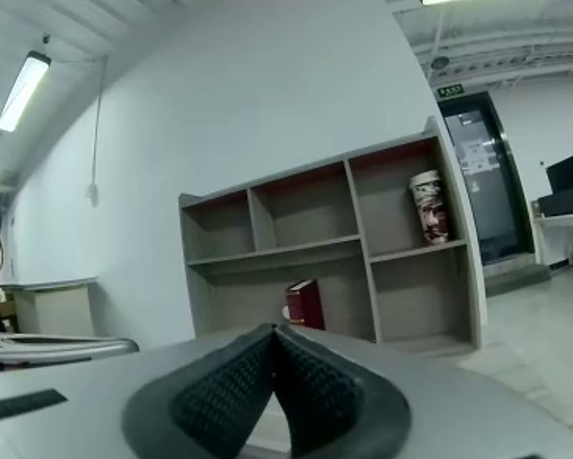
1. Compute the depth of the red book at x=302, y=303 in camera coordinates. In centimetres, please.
Around 63.0 centimetres.
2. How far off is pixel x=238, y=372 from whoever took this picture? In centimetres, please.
8.4 centimetres from the camera.
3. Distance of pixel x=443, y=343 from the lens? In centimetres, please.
The camera is 53.9 centimetres from pixel x=443, y=343.
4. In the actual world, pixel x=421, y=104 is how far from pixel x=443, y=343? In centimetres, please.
approx 71.5 centimetres
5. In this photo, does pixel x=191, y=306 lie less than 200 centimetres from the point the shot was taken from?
yes
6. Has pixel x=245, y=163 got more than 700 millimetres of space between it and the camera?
yes
